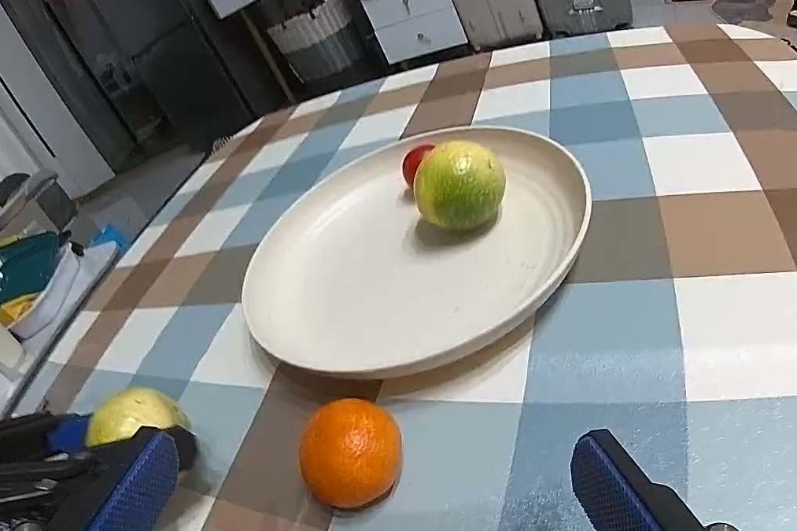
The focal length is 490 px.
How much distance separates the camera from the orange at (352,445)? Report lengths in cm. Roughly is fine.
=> 16 centimetres.
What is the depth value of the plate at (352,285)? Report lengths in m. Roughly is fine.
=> 0.27 metres.
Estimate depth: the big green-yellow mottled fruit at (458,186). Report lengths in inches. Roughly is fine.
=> 9 inches.
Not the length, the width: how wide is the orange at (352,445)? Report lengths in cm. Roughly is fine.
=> 4 centimetres.
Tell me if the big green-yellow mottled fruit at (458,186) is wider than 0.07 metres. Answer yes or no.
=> No.
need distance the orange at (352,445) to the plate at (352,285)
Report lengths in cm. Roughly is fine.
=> 13 centimetres.
